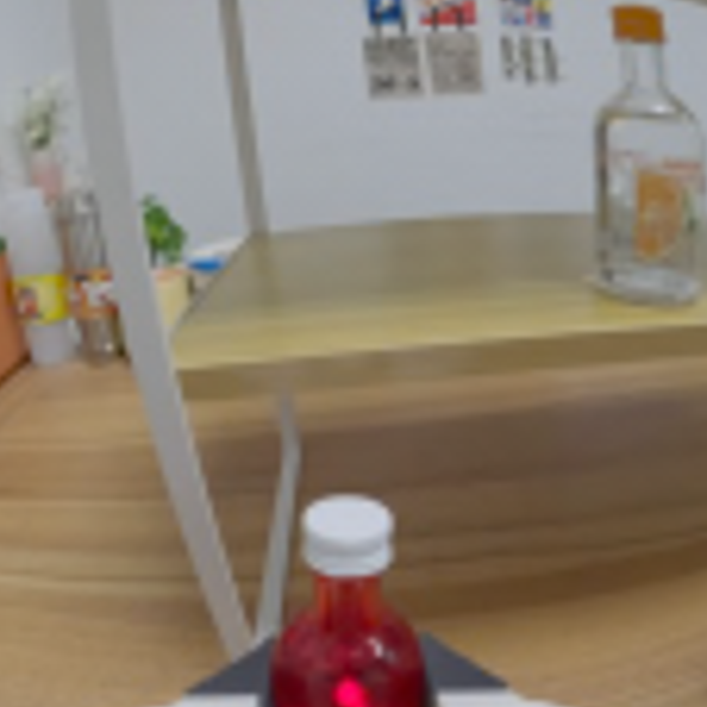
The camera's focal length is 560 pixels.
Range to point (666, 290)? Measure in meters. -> 0.149 m
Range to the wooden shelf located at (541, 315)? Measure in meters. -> 0.152 m
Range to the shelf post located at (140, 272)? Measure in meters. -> 0.129 m
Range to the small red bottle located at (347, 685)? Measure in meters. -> 0.098 m
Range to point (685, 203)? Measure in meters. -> 0.137 m
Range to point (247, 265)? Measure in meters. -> 0.245 m
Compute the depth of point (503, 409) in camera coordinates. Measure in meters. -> 0.419 m
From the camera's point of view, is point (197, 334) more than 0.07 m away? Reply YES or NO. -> YES
